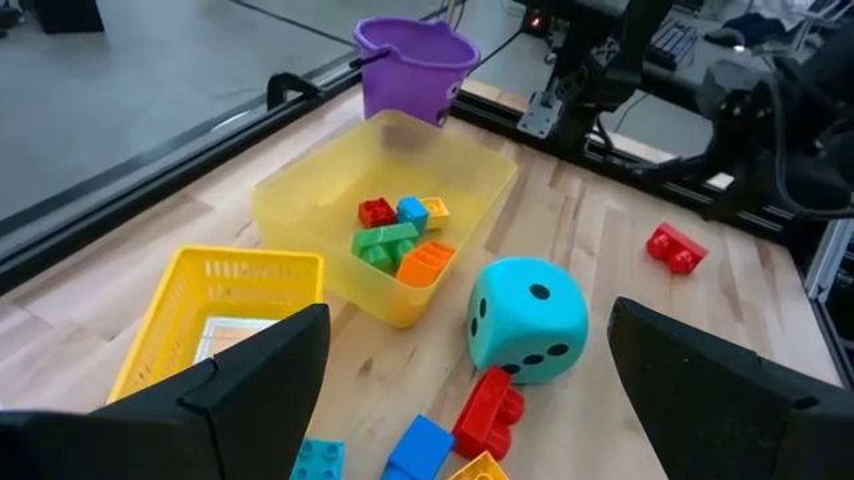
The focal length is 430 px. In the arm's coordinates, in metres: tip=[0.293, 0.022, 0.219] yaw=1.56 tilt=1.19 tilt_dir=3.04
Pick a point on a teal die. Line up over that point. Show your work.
Teal die: at (526, 328)
Going straight down, the gripper lands: below the picture
Error right in the picture ≈ 0.095 m
Error up in the picture ≈ 0.127 m
Picture right, in the arm's axes = (cos(yaw), sin(yaw)) = (cos(1.56), sin(1.56)) = (0.011, 1.000)
Picture up, in the arm's axes = (-sin(yaw), cos(yaw)) = (-1.000, 0.011)
Move = error right × picture right + error up × picture up = 0.095 × (0.011, 1.000) + 0.127 × (-1.000, 0.011) = (-0.126, 0.096) m
Target = tip + move = (0.293, 0.022) + (-0.126, 0.096) = (0.167, 0.118) m
Length of the move = √((-0.126)² + 0.096²) = 0.158 m
Lined up already (within 0.02 m)? 0.158 ≥ 0.02, so no
